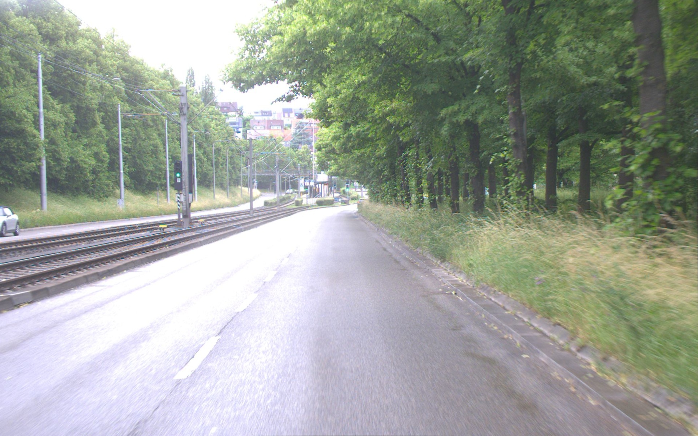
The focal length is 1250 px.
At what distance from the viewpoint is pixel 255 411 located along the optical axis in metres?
8.85

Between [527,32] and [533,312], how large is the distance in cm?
1011

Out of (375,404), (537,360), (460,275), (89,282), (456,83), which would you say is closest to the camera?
(375,404)

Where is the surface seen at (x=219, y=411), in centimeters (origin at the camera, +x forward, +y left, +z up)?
(886, 91, -140)

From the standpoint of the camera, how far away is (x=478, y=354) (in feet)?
40.4

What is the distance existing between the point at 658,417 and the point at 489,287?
10.6 metres

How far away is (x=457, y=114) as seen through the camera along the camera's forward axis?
95.2 ft

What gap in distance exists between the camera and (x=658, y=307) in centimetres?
879

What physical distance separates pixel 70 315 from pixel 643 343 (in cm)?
864

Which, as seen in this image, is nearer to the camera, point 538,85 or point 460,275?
point 460,275

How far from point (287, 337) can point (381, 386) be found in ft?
11.2

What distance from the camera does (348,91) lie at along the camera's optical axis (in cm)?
3567

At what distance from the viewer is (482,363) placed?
1142 cm

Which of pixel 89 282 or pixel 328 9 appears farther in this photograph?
pixel 328 9

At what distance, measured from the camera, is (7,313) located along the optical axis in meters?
16.1

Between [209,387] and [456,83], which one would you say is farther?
[456,83]

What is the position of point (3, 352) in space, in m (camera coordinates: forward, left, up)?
(12.11, 3.34, -1.35)

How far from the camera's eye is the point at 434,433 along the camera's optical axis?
26.3 ft

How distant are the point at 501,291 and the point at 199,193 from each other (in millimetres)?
48809

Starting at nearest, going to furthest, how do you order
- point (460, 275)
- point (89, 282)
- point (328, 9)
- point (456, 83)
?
point (89, 282) → point (460, 275) → point (328, 9) → point (456, 83)

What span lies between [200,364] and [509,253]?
7546mm

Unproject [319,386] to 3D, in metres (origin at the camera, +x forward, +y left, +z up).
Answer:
(9.86, 0.22, -1.36)

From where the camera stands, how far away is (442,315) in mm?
16145
